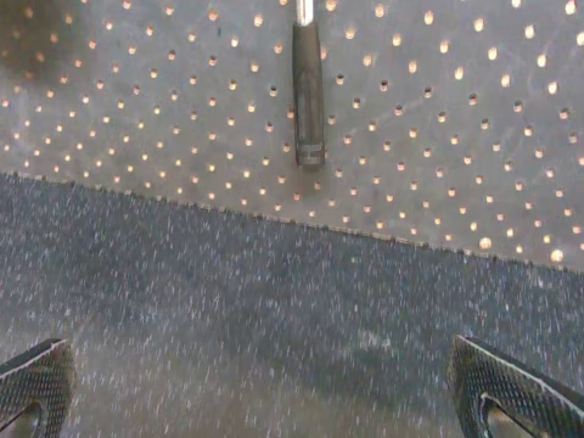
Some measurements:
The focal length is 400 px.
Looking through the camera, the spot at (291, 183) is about 0.288 metres away.
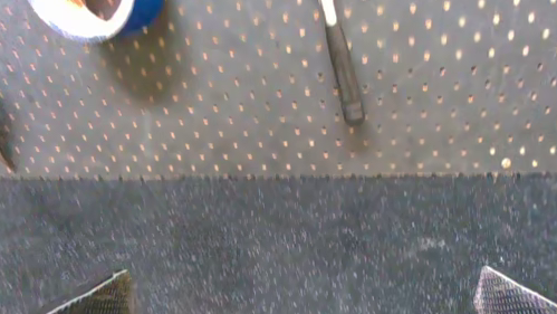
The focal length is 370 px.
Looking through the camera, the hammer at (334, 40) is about 0.300 metres away.
